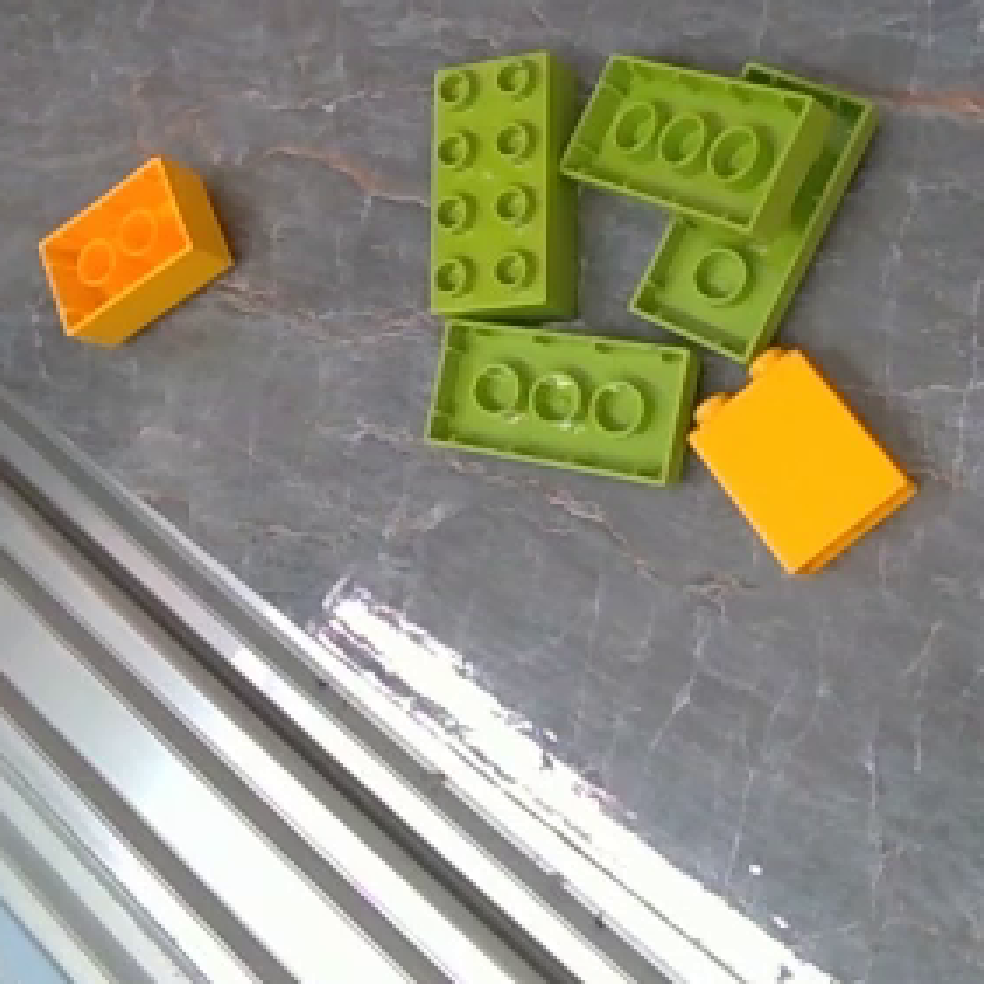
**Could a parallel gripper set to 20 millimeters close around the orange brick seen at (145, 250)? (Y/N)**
N

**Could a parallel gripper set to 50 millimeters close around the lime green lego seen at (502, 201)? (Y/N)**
Y

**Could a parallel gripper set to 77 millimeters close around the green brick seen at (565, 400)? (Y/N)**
Y

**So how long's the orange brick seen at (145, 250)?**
The overall length of the orange brick seen at (145, 250) works out to 53 millimeters.

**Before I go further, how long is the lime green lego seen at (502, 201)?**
The length of the lime green lego seen at (502, 201) is about 63 millimeters.

